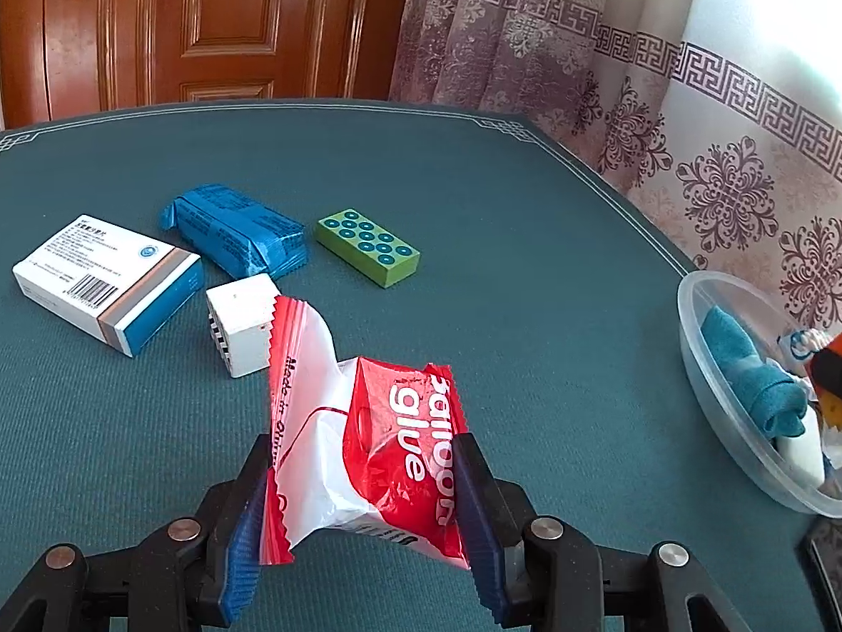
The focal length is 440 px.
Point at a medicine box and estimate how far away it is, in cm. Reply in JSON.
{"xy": [106, 282], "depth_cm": 19.2}
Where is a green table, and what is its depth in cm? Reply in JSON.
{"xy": [10, 435], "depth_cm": 14.3}
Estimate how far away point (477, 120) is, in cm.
53.1
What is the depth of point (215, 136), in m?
0.377
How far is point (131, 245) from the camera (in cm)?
21.4
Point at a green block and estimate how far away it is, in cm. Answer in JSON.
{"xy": [367, 246], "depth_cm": 25.0}
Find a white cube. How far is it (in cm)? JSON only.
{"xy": [242, 321], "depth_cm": 17.5}
